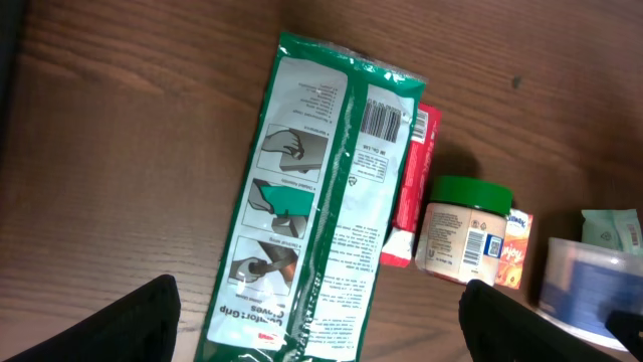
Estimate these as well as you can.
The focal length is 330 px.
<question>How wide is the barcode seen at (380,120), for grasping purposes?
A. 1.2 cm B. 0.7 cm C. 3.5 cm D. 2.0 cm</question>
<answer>C.</answer>
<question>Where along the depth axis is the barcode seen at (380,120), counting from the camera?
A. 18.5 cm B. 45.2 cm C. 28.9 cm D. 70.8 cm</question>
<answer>C.</answer>
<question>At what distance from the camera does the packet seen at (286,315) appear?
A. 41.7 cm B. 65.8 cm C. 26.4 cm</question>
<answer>C.</answer>
